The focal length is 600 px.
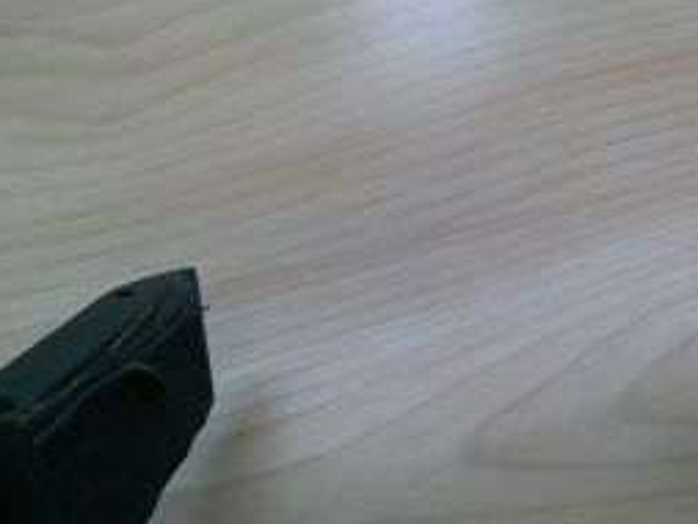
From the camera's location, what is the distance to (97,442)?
64mm

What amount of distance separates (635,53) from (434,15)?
51 millimetres

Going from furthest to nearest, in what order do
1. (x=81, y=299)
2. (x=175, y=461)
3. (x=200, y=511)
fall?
(x=81, y=299)
(x=200, y=511)
(x=175, y=461)

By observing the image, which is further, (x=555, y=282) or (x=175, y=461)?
(x=555, y=282)

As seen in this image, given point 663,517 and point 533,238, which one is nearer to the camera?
point 663,517

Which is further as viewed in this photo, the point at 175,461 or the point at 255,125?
the point at 255,125

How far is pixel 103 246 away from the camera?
127mm

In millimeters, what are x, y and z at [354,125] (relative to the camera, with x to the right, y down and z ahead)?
(2, -31, 136)

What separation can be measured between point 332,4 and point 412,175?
59 mm

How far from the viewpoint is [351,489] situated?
0.322 ft

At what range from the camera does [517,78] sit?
13.9cm

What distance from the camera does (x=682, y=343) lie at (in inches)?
4.04

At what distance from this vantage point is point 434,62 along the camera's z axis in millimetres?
144

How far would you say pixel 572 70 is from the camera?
0.139m

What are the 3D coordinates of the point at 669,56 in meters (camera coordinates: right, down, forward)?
(0.079, -0.051, 0.138)

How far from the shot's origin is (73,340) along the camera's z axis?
0.068 metres

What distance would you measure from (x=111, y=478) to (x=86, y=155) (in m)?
0.091

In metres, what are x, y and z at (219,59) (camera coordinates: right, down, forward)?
(-0.030, -0.049, 0.151)

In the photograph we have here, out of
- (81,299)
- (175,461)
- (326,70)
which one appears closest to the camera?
(175,461)

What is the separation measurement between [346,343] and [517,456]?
3.6 cm

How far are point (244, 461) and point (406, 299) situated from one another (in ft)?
0.133

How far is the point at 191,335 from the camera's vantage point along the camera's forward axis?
8.0cm

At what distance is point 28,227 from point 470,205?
0.089 meters
